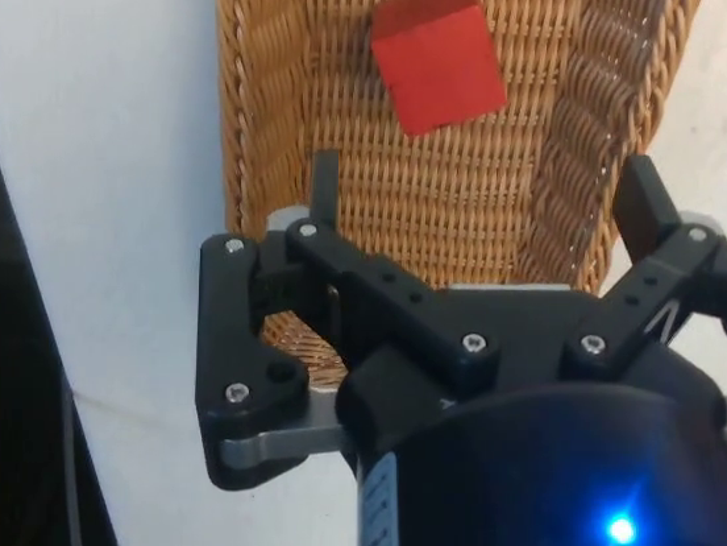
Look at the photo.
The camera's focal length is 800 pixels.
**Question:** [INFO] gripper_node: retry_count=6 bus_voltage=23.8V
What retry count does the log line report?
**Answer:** 6

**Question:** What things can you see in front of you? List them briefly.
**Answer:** A red block, a wicker basket, a black gripper

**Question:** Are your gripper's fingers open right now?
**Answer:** Yes, they are open.

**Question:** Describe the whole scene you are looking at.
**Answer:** A black two-fingered gripper with a glowing blue light is held open over a woven wicker basket. A red block lies inside the basket, which sits on a pale surface. A dark area is visible along the left edge.

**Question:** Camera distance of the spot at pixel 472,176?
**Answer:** Looks like 44 cm.

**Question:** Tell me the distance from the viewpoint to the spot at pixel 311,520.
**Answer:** Depth: 68 cm.

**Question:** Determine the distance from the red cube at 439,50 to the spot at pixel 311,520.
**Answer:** Just about 45 cm.

